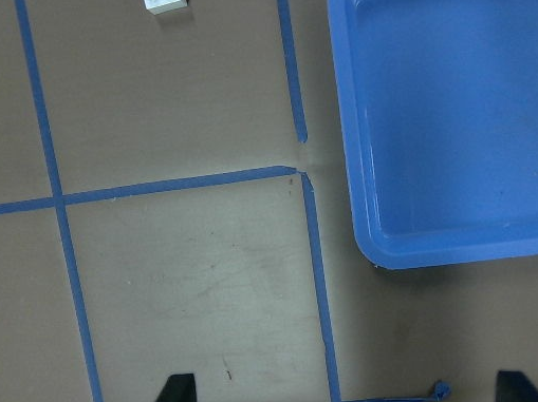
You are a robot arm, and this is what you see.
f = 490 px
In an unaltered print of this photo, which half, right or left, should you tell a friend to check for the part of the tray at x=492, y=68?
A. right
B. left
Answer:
A.
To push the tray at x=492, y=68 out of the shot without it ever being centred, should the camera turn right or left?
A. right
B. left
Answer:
B.
